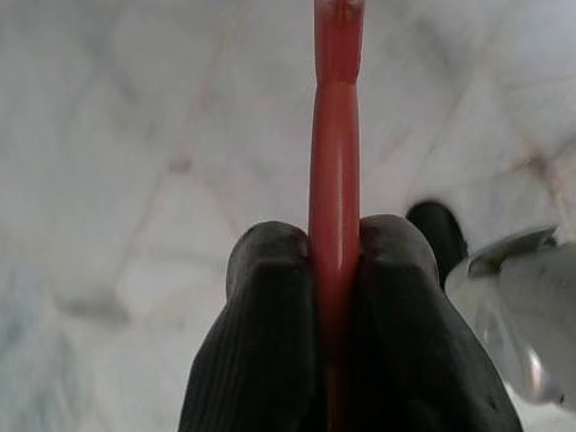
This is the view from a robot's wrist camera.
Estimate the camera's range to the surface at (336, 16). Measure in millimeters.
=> 90 mm
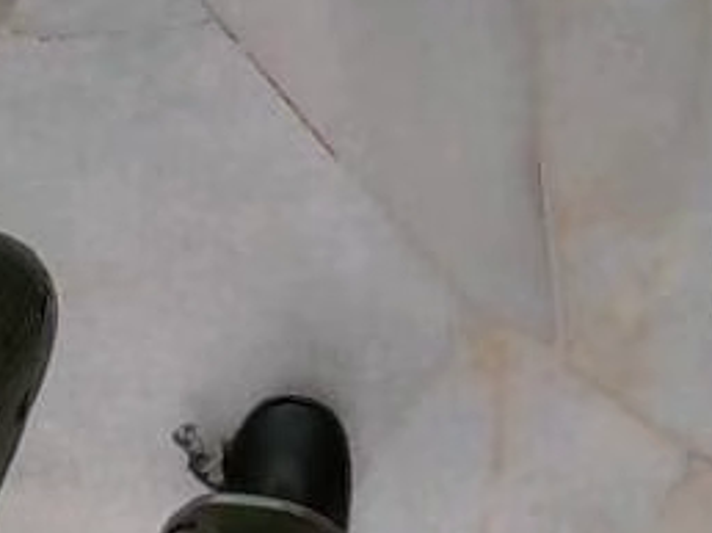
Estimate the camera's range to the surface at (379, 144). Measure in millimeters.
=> 644 mm
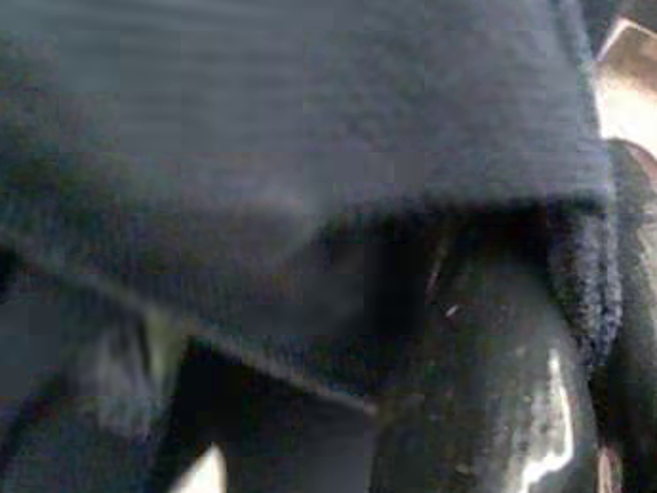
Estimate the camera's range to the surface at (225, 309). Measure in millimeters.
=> 86 mm
